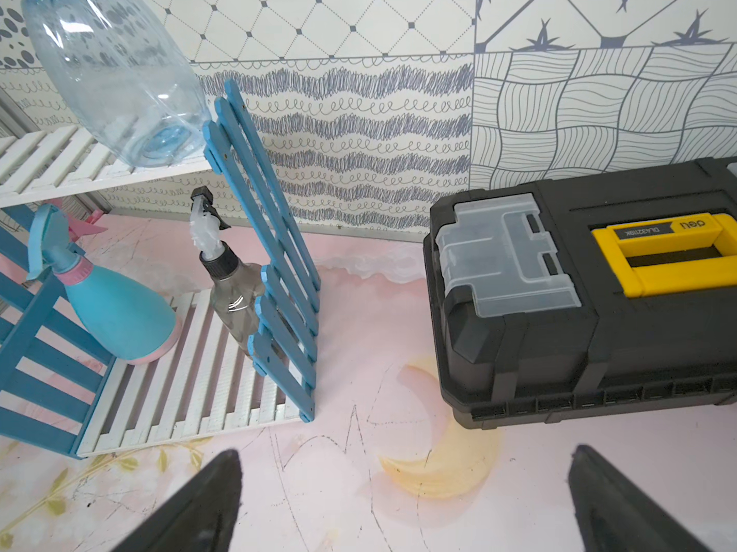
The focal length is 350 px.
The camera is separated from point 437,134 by 46.0 cm.
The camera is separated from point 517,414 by 29.5 cm.
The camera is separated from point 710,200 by 28.7 cm.
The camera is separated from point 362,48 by 40.9 cm.
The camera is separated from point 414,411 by 41.4 cm.
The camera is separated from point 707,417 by 34.4 cm.
